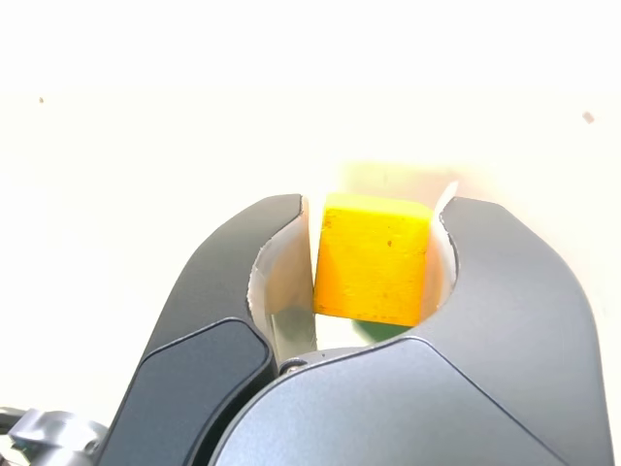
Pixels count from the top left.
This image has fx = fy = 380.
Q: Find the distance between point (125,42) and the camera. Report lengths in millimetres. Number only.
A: 175
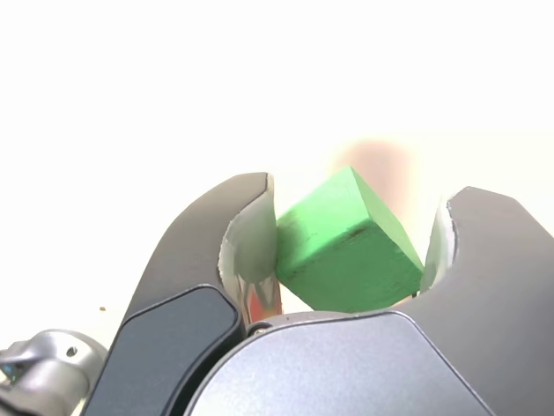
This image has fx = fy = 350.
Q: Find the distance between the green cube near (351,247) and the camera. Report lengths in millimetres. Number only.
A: 107
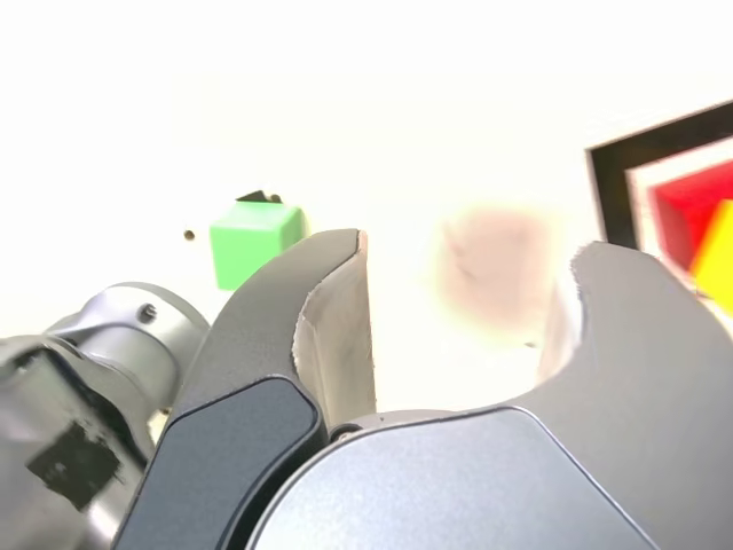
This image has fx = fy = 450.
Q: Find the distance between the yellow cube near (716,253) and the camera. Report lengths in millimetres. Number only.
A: 197
